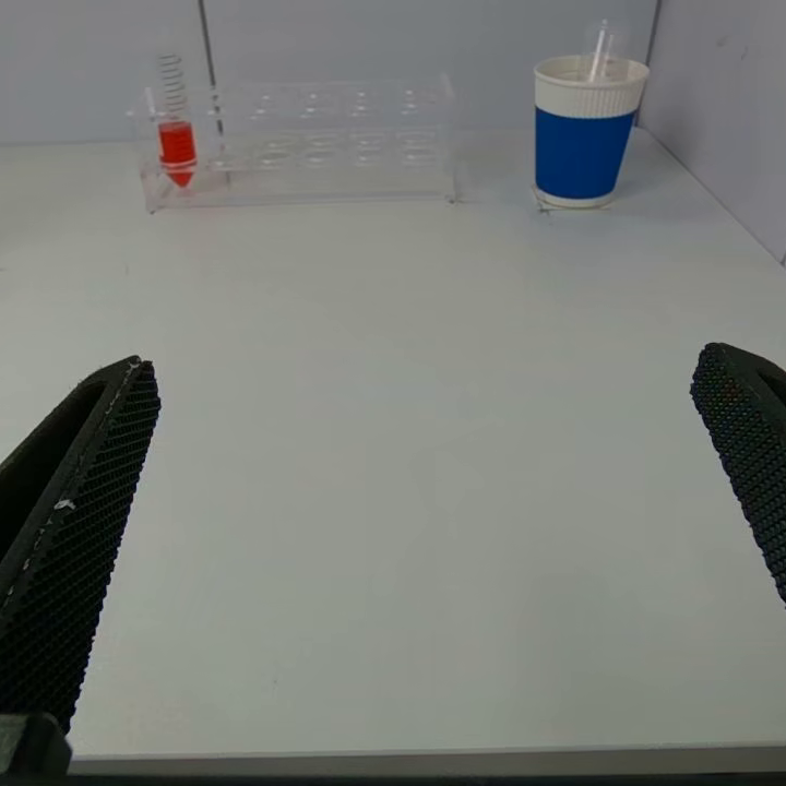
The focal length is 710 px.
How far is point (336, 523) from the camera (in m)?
0.287
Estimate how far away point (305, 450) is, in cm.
32.3
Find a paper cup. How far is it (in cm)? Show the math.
Position in the image: (586, 110)
Edges: (535, 132), (629, 132)
Apparent span = 629 - 535 = 94 px
Real span ~ 6.3 cm
Depth = focal length * real span / apparent span = 710 * 6.3 / 94 = 47.6 cm
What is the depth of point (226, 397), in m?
0.355
